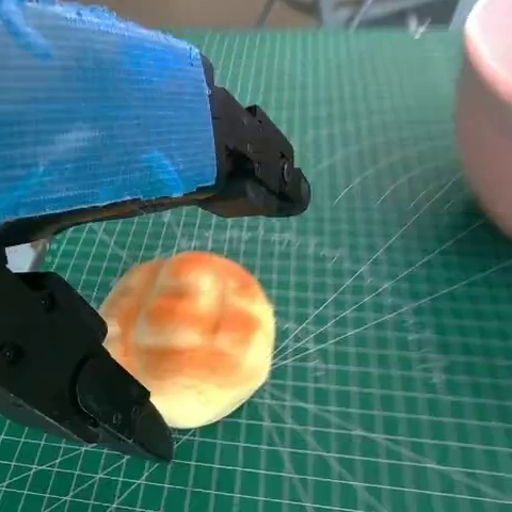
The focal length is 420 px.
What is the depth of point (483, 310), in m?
0.205
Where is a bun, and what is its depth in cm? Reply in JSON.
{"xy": [189, 334], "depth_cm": 15.5}
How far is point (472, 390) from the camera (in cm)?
18.1
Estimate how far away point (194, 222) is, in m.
0.254
